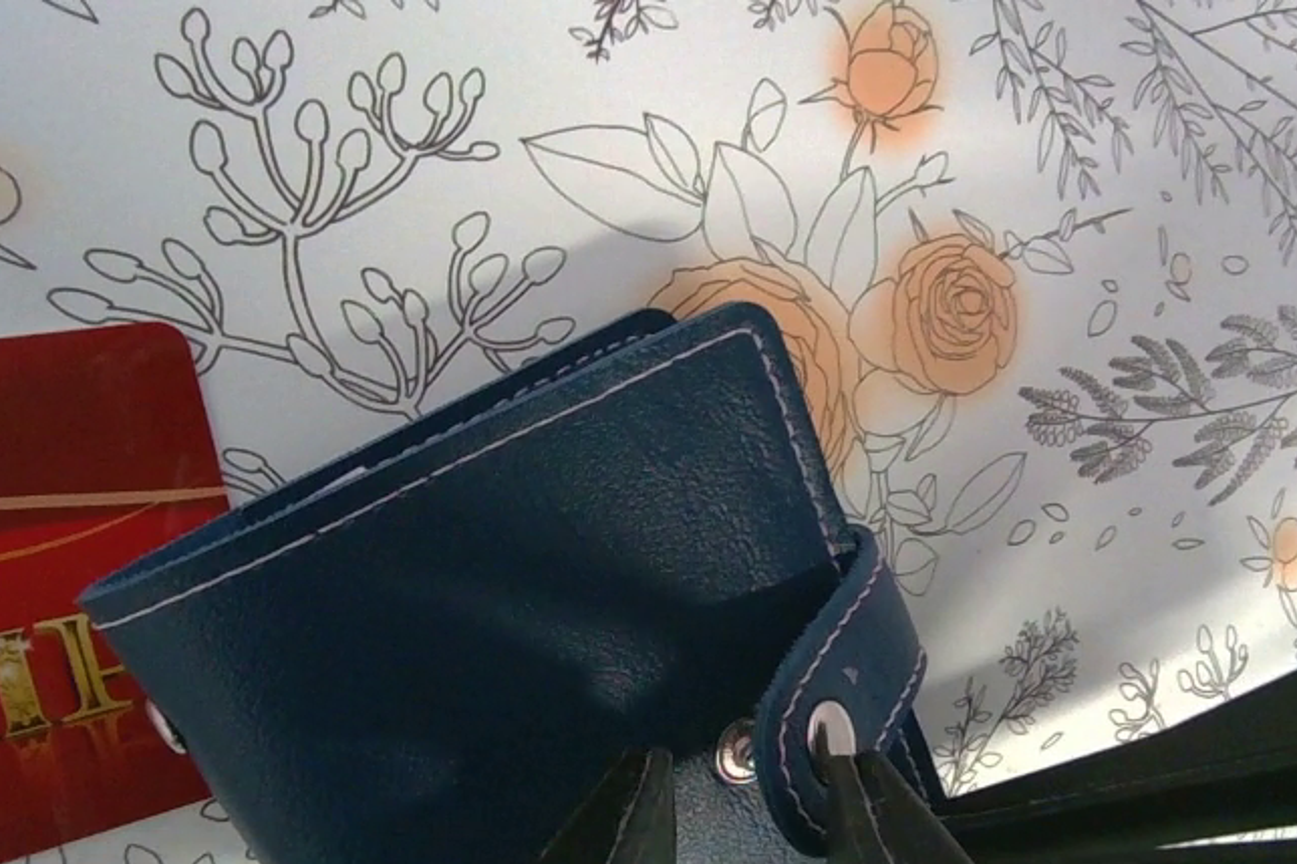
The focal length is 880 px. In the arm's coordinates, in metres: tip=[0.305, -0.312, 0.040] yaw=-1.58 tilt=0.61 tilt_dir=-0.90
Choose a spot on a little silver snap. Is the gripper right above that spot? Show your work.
Little silver snap: at (732, 740)
Where the gripper would land: (755, 796)
Gap right in the picture ~ 0.004 m
Gap up in the picture ~ 0.001 m
Picture right, in the arm's axes = (cos(yaw), sin(yaw)) = (cos(-1.58), sin(-1.58)) = (-0.009, -1.000)
Picture up, in the arm's axes = (-sin(yaw), cos(yaw)) = (1.000, -0.009)
Move = gap right * picture right + gap up * picture up = 0.004 * (-0.009, -1.000) + 0.001 * (1.000, -0.009) = (0.001, -0.004) m
Goal = tip + move = (0.305, -0.312) + (0.001, -0.004) = (0.306, -0.316) m
Distance to move = sqrt(0.001**2 + (-0.004)**2) = 0.004 m
Lined up (within 0.02 m)? 0.004 < 0.02, so yes
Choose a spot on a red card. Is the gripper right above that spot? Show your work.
Red card: at (49, 462)
Where the gripper would land: (755, 796)
Gap right in the picture ~ -0.067 m
Gap up in the picture ~ 0.037 m
Picture right, in the arm's axes = (cos(yaw), sin(yaw)) = (cos(-1.58), sin(-1.58)) = (-0.009, -1.000)
Picture up, in the arm's axes = (-sin(yaw), cos(yaw)) = (1.000, -0.009)
Move = gap right * picture right + gap up * picture up = -0.067 * (-0.009, -1.000) + 0.037 * (1.000, -0.009) = (0.038, 0.067) m
Goal = tip + move = (0.305, -0.312) + (0.038, 0.067) = (0.343, -0.245) m
Distance to move = sqrt(0.038**2 + 0.067**2) = 0.077 m
Lined up (within 0.02 m)? 0.077 >= 0.02, so no
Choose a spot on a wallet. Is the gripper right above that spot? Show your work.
Wallet: at (566, 583)
Where the gripper would land: (755, 796)
Gap right in the picture ~ -0.017 m
Gap up in the picture ~ 0.023 m
Picture right, in the arm's axes = (cos(yaw), sin(yaw)) = (cos(-1.58), sin(-1.58)) = (-0.009, -1.000)
Picture up, in the arm's axes = (-sin(yaw), cos(yaw)) = (1.000, -0.009)
Move = gap right * picture right + gap up * picture up = -0.017 * (-0.009, -1.000) + 0.023 * (1.000, -0.009) = (0.023, 0.017) m
Goal = tip + move = (0.305, -0.312) + (0.023, 0.017) = (0.328, -0.295) m
Distance to move = sqrt(0.023**2 + 0.017**2) = 0.029 m
Lined up (within 0.02 m)? 0.029 >= 0.02, so no
